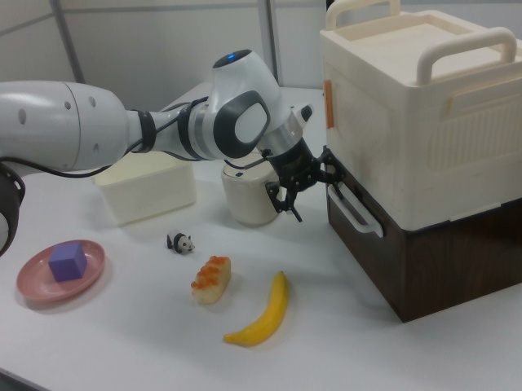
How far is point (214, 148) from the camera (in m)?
0.751
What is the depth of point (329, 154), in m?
0.901
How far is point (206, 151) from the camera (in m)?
0.771
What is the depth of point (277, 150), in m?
0.841
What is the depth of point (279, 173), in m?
0.888
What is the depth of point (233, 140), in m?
0.740
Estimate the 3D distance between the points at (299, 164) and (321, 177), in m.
0.067
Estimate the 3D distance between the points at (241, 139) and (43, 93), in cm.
29.0
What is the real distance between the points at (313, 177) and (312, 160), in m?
0.034
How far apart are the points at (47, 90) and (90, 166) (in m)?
0.100
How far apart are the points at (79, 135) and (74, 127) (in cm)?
1.1
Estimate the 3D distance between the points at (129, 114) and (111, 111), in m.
0.148
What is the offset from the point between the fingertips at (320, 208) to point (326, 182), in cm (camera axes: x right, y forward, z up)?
0.7, -4.7, 5.0
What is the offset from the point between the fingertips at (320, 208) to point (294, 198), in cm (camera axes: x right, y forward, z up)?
-5.2, -4.2, 1.9
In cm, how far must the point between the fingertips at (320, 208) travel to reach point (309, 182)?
7.2
